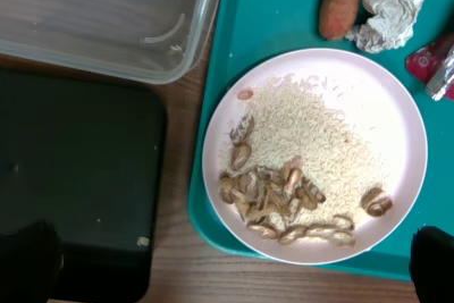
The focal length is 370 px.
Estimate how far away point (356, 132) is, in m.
0.314
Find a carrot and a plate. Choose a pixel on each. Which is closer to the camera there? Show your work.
Carrot: at (341, 1), depth ≈ 27.4 cm
Plate: at (361, 91), depth ≈ 30.7 cm
Depths: 27.4 < 30.7
Closer to the camera: carrot
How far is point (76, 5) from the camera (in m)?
0.295
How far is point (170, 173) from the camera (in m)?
0.327
